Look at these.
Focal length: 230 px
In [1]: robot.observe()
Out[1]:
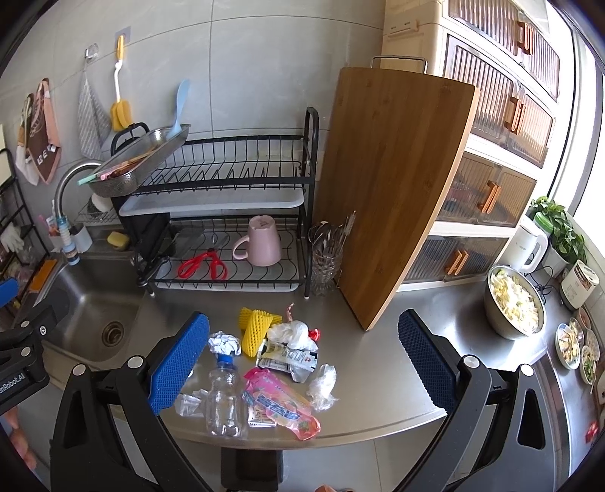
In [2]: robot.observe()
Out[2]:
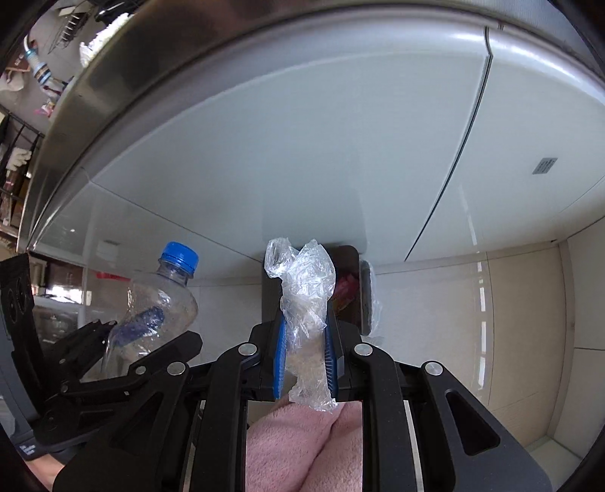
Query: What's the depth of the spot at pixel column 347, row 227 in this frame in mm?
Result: ~366 mm
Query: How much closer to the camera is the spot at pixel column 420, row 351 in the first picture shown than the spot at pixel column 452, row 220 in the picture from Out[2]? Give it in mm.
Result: 251 mm
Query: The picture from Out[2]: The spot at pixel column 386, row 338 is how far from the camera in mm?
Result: ~684 mm
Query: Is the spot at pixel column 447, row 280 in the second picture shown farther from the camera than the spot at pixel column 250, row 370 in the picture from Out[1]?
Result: yes
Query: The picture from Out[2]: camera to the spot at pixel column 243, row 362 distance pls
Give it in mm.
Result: ~69 mm
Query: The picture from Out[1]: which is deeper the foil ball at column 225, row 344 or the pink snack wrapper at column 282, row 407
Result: the foil ball
